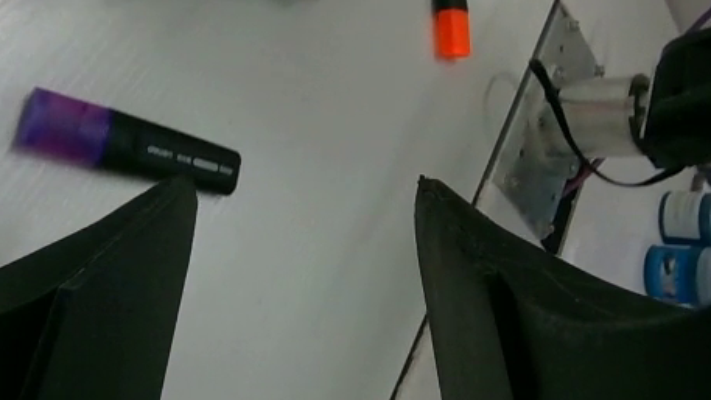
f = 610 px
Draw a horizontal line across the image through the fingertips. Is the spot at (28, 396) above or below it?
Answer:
below
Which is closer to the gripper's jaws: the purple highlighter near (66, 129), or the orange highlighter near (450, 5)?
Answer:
purple highlighter
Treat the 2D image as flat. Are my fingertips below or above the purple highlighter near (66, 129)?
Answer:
below
